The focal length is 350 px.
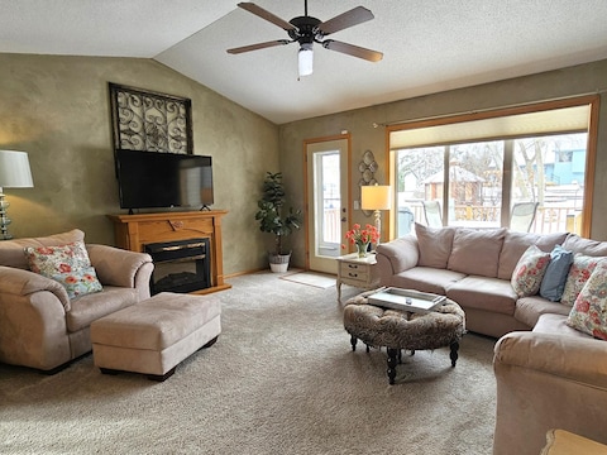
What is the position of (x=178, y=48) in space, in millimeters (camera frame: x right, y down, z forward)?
(-1435, -2096, 4203)

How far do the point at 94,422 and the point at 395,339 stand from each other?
72.2 inches

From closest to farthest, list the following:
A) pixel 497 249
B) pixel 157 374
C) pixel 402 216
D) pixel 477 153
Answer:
pixel 157 374
pixel 497 249
pixel 477 153
pixel 402 216

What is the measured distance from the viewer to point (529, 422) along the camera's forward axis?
1.23m

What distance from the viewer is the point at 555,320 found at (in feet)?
6.94

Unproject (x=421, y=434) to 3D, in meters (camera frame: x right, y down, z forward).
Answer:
(0.64, 1.12, 1.82)

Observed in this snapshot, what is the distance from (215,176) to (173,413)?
3639mm

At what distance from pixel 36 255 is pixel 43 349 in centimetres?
84

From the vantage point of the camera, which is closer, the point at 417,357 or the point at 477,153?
the point at 417,357

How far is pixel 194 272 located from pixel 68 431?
2.82 metres

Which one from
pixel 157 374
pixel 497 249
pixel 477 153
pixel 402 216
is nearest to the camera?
pixel 157 374

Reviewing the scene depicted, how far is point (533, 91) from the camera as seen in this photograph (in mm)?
3321

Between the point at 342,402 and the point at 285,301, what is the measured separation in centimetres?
208

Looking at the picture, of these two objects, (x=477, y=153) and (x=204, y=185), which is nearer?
(x=477, y=153)

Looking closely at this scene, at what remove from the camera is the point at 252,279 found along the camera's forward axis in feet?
17.3

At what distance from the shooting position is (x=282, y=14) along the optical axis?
3.20 meters

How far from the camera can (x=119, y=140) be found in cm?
431

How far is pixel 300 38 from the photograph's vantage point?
2.41 meters

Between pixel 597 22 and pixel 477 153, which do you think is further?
pixel 477 153

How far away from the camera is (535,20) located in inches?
104

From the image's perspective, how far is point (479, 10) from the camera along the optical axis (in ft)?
8.80

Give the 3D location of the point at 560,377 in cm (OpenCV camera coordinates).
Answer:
(91, 53, 115)

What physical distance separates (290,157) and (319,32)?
352 cm
